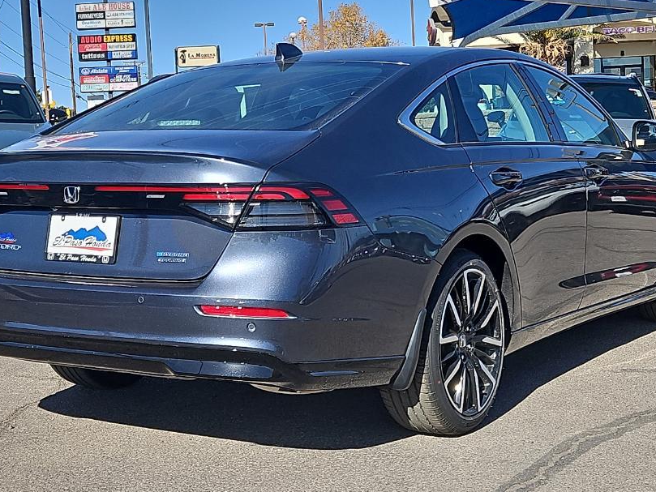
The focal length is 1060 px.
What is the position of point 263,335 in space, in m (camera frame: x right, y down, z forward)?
(-0.21, 0.30, 3.50)

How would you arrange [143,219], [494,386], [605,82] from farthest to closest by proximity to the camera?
[605,82] → [494,386] → [143,219]

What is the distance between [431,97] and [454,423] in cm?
133

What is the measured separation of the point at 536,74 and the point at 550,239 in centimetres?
100

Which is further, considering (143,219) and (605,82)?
(605,82)

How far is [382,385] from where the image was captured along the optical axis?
387 centimetres

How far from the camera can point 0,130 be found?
12166 mm

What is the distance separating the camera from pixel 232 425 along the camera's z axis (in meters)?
4.41

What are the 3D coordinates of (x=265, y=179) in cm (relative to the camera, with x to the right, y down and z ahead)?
(-21, -22, 351)

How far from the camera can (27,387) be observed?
16.8 ft

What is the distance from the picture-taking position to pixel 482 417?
4.35 metres

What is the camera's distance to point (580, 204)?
5.03m

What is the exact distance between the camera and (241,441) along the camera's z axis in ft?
13.8

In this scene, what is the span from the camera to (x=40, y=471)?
152 inches

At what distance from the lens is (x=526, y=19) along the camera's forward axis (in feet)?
57.6

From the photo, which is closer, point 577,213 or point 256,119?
point 256,119

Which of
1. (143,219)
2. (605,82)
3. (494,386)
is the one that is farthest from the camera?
(605,82)

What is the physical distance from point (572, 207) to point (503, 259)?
671mm

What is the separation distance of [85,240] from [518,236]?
1.85 metres

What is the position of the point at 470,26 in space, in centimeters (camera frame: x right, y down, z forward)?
(233, -359, 1722)

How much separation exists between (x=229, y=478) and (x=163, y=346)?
0.56m

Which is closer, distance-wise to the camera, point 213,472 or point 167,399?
point 213,472

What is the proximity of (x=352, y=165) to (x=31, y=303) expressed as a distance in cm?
125
